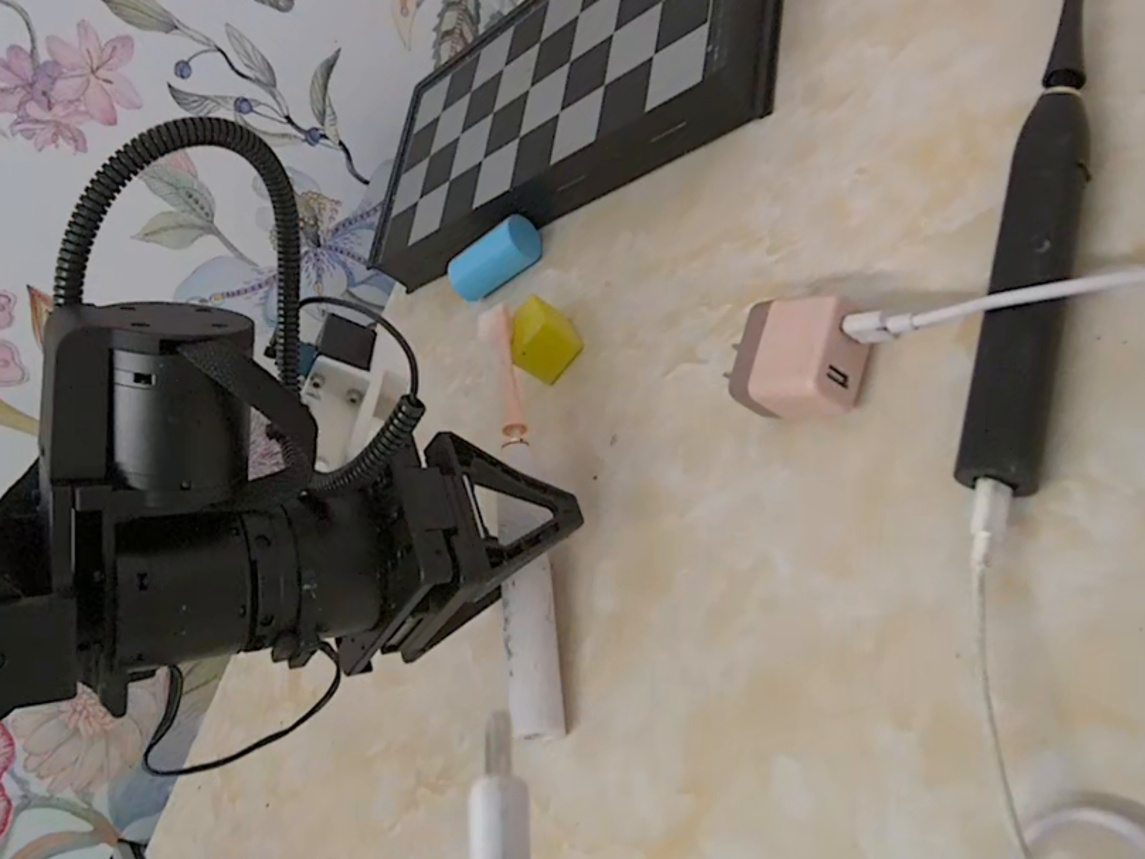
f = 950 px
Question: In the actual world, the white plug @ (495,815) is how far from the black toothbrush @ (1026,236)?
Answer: Around 0.30 m.

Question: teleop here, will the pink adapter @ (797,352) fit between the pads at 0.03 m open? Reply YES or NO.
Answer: NO.

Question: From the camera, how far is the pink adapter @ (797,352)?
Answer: Around 0.36 m.

